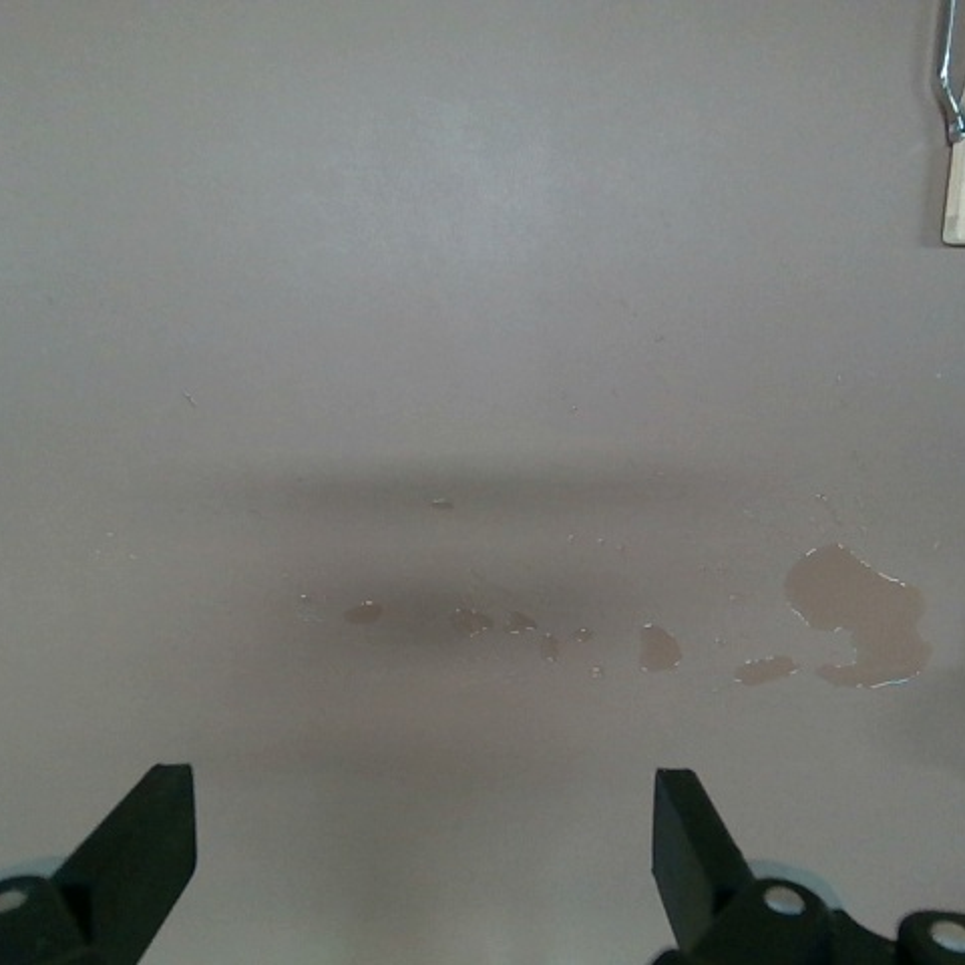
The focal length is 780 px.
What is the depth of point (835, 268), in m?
0.494
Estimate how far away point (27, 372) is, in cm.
50.7
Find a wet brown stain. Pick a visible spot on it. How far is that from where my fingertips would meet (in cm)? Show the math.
Where the fingertips would meet: at (427, 785), depth ~ 16.4 cm
Wet brown stain: at (835, 588), depth ~ 54.2 cm
Ahead = object depth - fingertip depth = 54.2 - 16.4 = 37.8 cm
Right of the fingertips ~ 26.1 cm
Down from the fingertips ~ 0.5 cm
Total distance = sqrt(ahead**2 + right**2 + down**2) = sqrt(37.8**2 + 26.1**2 + 0.5**2) = 45.9 cm
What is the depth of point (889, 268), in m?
0.493
